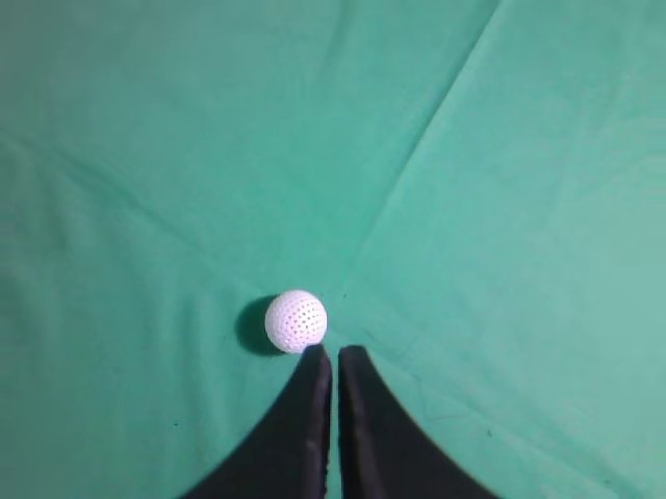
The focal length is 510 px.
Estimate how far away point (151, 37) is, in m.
0.405
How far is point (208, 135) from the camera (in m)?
0.391
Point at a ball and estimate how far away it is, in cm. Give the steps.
Position in the image: (297, 319)
Endpoints: (267, 335), (324, 306)
Size in pixels = sqrt((324 - 267)**2 + (335 - 306)**2) = 64 px
Actual size ~ 4.2 cm
Distance = focal length * actual size / size in pixels = 510 * 4.2 / 64 = 33.5 cm
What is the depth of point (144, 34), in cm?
40.5
